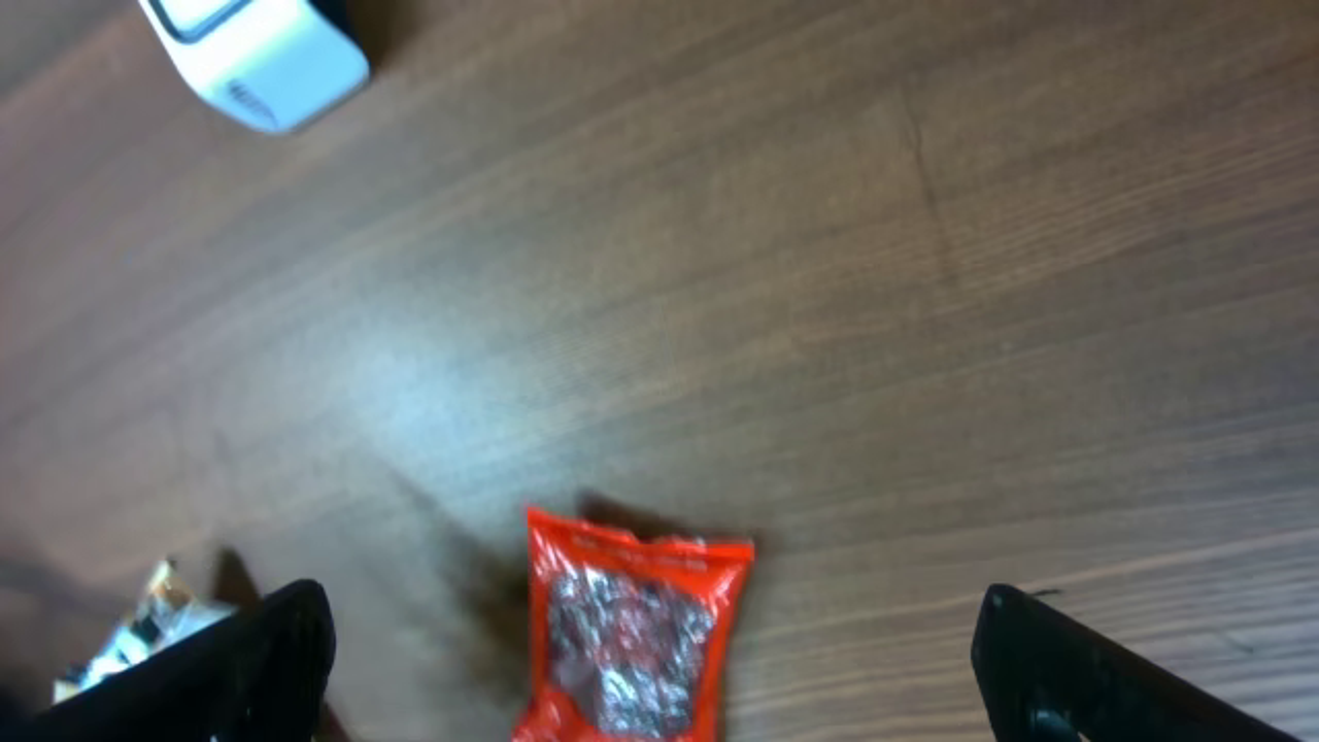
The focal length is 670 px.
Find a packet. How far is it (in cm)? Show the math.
Position in the image: (633, 598)
Edge pixels: (533, 626), (728, 638)
Span in the image = sqrt((728 - 533)^2 + (638 - 626)^2) = 195 px
Real span ≈ 9.7 cm
Distance = focal length * real span / span in the image = 670 * 9.7 / 195 = 33.3 cm
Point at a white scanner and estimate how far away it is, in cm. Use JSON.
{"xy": [268, 58], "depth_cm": 35.7}
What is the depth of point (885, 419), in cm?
29.9
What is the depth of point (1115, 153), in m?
0.272
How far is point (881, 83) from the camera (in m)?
0.303
